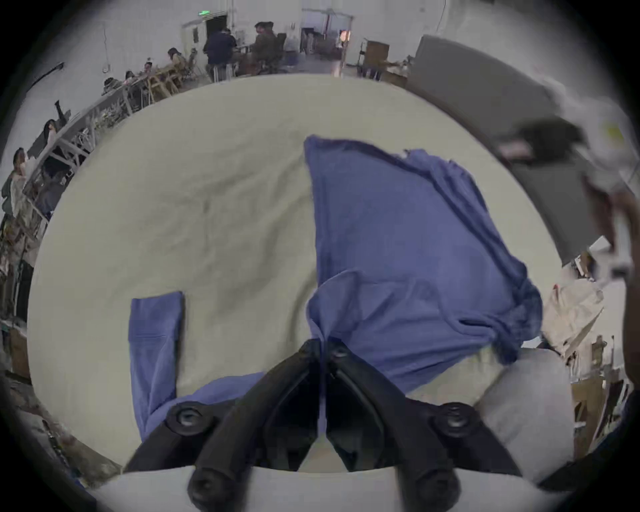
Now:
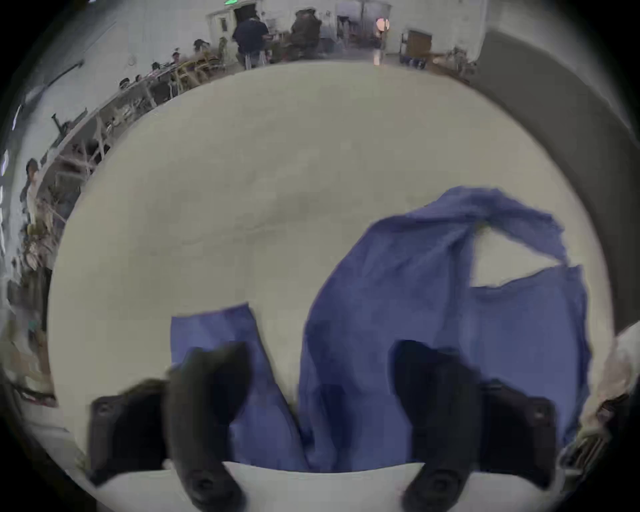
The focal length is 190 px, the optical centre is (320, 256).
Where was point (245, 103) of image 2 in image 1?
[224, 103]
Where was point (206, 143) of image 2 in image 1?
[201, 122]
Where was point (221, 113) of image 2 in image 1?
[207, 108]
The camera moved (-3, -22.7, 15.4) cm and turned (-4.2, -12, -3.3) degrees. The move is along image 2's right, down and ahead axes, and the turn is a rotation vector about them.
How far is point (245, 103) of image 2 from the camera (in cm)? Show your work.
In image 1: (224, 103)
Lens distortion: too large to triangulate
Depth ≈ 32.2 cm
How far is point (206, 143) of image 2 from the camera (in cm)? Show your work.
In image 1: (201, 122)
Lens distortion: too large to triangulate
Depth ≈ 25.9 cm
